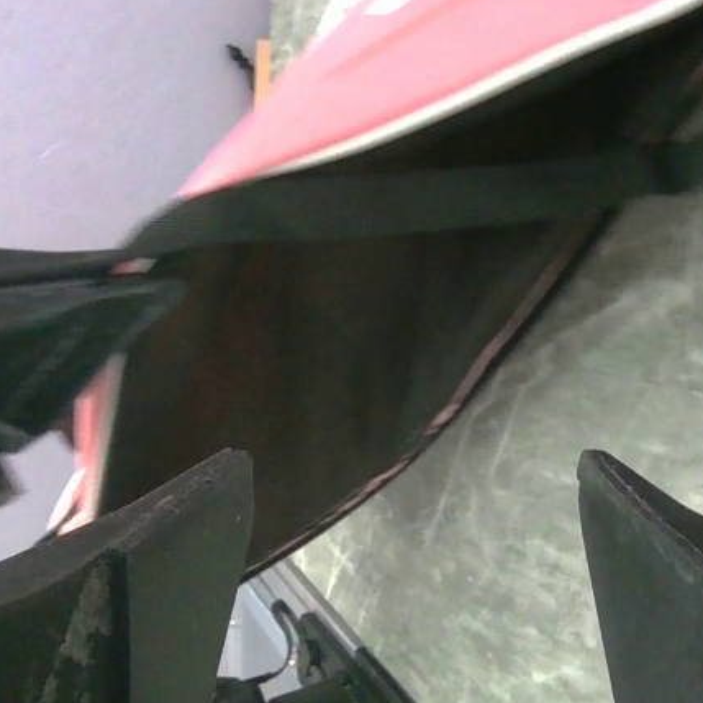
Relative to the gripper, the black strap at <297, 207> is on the left.
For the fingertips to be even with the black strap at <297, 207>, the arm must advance 10.3 centimetres.
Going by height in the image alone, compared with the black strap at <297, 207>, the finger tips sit lower.
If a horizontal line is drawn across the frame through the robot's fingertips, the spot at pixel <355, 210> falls above it.
